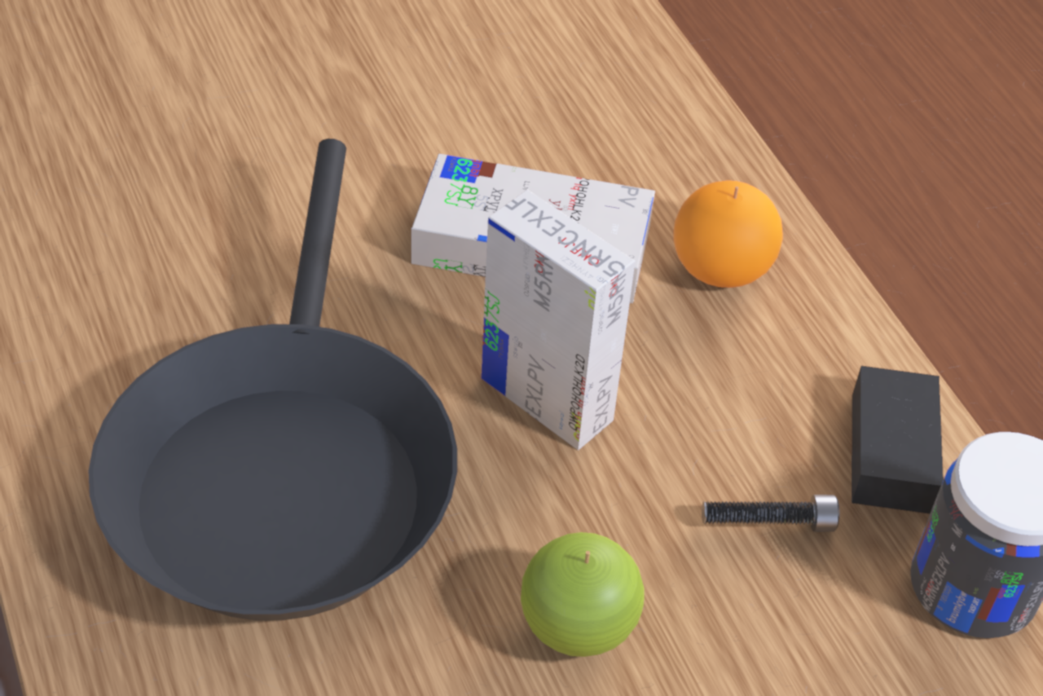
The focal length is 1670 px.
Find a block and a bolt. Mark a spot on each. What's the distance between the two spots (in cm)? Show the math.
Block: at (896, 439), depth ~ 114.7 cm
Bolt: at (776, 513), depth ~ 112.1 cm
Offset in the image plane ~ 9.9 cm
Depth offset = 114.7 - 112.1 = 2.6 cm
Straight-line distance = sqrt(offset in the image plane**2 + depth offset**2) = sqrt(9.9**2 + 2.6**2) = 10.2 cm
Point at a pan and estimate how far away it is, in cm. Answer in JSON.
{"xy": [275, 455], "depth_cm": 114.9}
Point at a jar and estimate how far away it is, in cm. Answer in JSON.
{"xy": [985, 539], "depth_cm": 101.1}
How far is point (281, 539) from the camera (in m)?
1.104
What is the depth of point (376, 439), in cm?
116.3
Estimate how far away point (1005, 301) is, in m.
2.354
